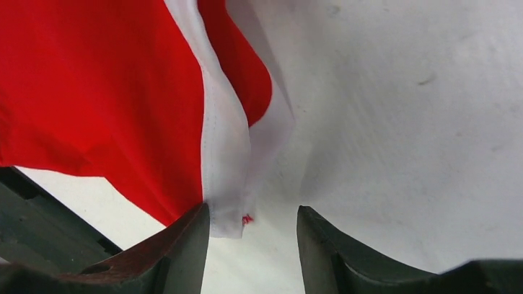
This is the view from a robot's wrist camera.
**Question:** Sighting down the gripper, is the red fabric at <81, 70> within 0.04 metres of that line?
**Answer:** nope

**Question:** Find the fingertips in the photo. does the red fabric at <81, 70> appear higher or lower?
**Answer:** higher

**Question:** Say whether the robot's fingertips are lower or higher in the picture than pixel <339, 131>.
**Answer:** lower

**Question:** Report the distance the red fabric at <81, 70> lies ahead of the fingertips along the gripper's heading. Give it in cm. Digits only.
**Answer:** 2.9

